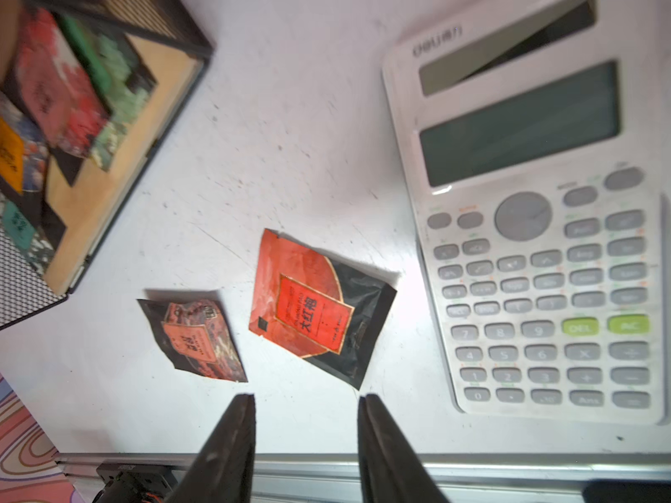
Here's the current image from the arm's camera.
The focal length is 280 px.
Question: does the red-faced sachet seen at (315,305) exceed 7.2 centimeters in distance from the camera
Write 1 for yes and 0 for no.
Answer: 1

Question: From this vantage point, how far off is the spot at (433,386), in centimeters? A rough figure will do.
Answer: 18 centimeters

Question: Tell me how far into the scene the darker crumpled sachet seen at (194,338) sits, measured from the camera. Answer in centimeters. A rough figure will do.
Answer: 23 centimeters

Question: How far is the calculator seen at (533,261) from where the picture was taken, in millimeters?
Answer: 129 millimeters

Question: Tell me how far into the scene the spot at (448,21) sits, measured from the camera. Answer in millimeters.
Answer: 110 millimeters

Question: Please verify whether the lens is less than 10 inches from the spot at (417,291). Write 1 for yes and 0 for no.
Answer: 1

